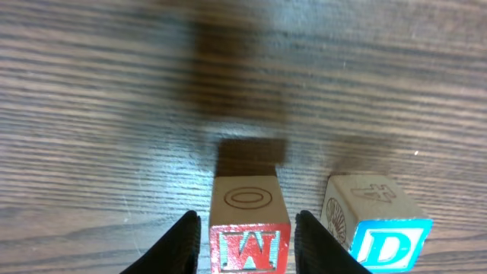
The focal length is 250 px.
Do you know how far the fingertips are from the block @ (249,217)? roughly 0.3 inches
